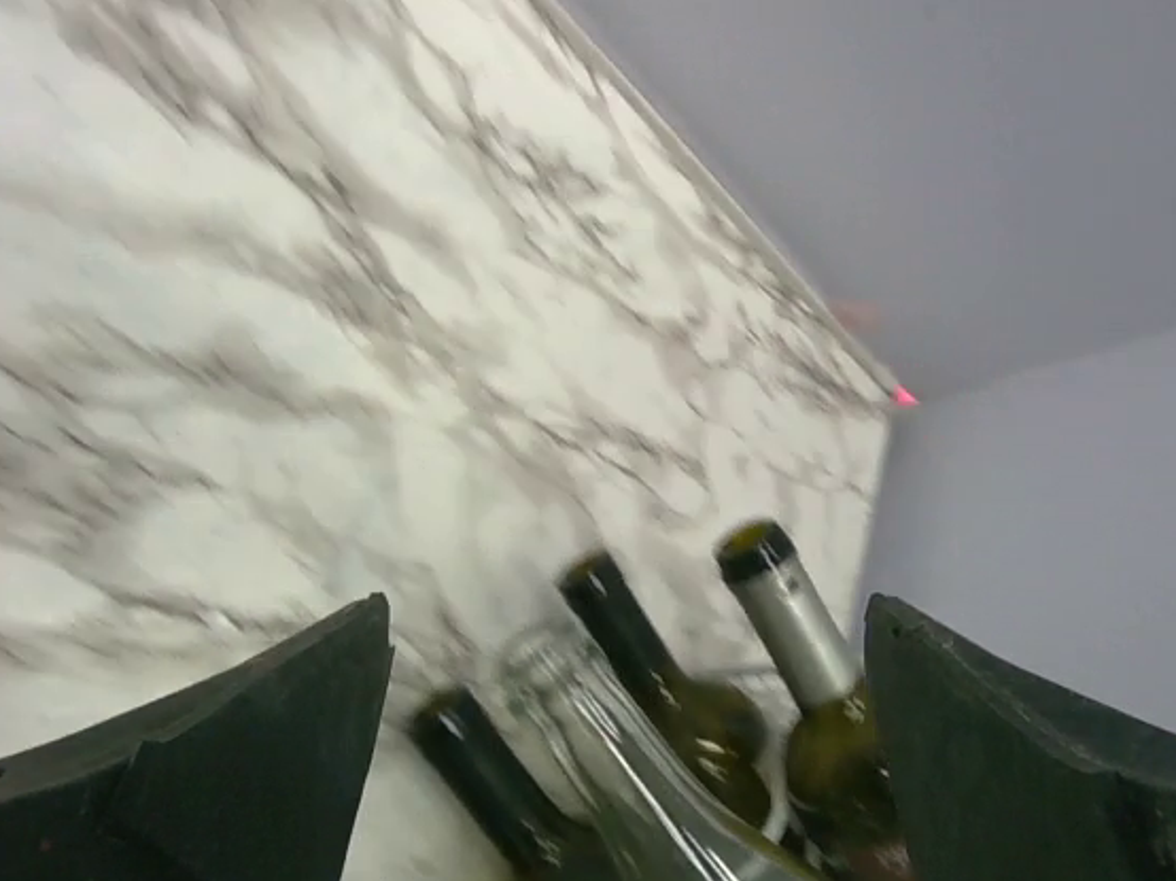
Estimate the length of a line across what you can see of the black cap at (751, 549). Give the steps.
Physical size: about 2.7 cm
Edges: (719, 566), (785, 533)
Apparent size = sqrt((785 - 719)^2 + (566 - 533)^2) = 74 px
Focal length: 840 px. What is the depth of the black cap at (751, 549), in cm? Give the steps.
Distance from the camera = focal length * physical size / apparent size = 840 * 2.7 / 74 = 30.6 cm
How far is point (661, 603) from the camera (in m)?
0.47
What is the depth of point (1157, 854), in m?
0.06
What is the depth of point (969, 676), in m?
0.10
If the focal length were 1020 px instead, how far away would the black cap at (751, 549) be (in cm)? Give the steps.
Distance from the camera = focal length * physical size / apparent size = 1020 * 2.7 / 74 = 37.2 cm
